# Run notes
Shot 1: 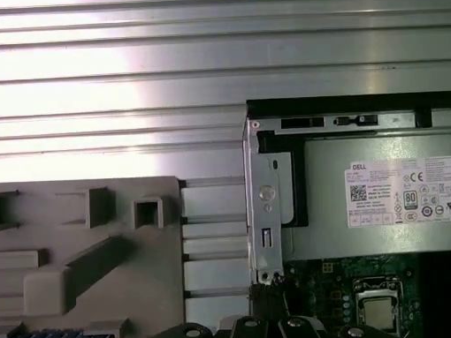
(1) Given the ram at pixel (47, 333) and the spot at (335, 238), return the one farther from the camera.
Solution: The ram at pixel (47, 333) is more distant.
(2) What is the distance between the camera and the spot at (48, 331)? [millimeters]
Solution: Somewhere near 369 millimeters.
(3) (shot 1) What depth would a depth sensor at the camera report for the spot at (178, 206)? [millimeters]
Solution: Maybe 377 millimeters.
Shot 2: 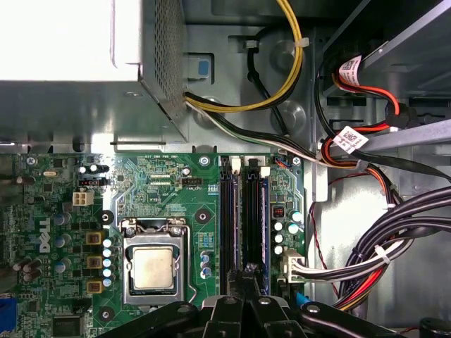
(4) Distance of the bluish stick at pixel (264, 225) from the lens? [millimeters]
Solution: It's about 202 millimeters away.
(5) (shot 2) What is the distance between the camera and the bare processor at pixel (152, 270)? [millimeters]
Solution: About 212 millimeters from the camera.
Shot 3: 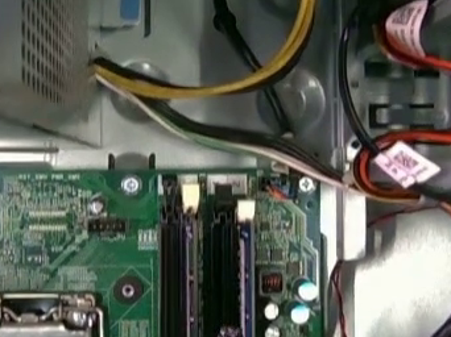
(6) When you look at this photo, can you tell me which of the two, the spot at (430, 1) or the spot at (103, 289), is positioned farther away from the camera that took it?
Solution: I think the spot at (103, 289).
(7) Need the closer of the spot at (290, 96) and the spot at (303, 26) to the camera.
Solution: The spot at (303, 26) is in front.
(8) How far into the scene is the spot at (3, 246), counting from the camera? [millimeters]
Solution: The depth is 208 millimeters.
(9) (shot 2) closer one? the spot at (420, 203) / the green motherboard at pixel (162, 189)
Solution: Looks like the spot at (420, 203).
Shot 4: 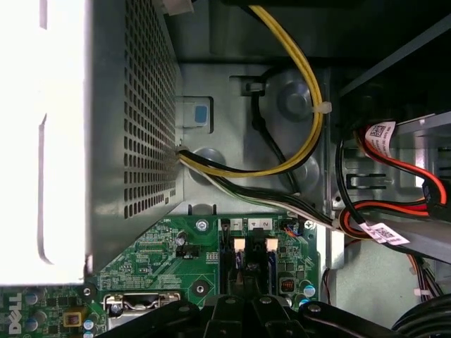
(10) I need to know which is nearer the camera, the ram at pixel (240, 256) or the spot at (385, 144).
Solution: Should be the spot at (385, 144).
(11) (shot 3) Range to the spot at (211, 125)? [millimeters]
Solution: The spot at (211, 125) sits about 217 millimeters away.
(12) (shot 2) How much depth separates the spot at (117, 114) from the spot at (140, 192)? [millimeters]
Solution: 97 millimeters behind.
